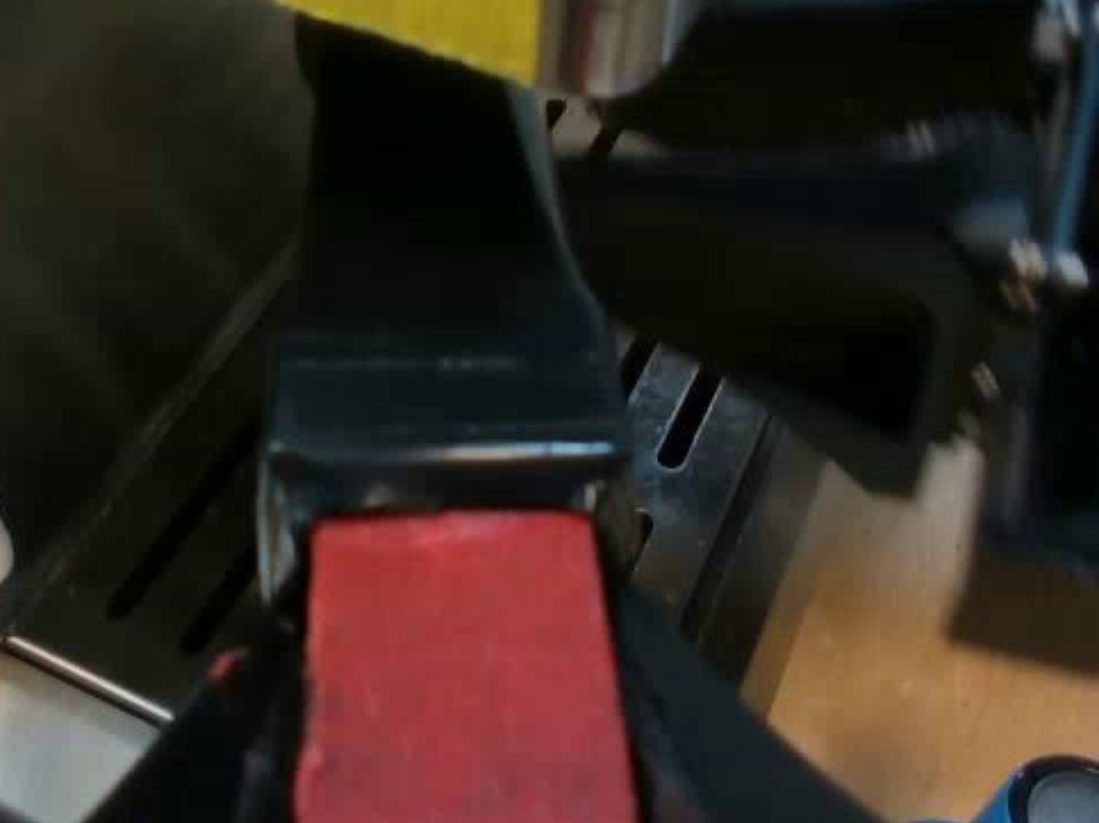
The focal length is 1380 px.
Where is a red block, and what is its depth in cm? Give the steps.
Location: (465, 755)
Edges: (310, 704), (620, 704)
Span in the image = 620 − 310 = 310 px
Actual span ≈ 1.9 cm
Distance = focal length × actual span / span in the image = 1380 × 1.9 / 310 = 8.5 cm
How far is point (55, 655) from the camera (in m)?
0.249
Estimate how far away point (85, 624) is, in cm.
25.3
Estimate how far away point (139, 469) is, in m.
0.275
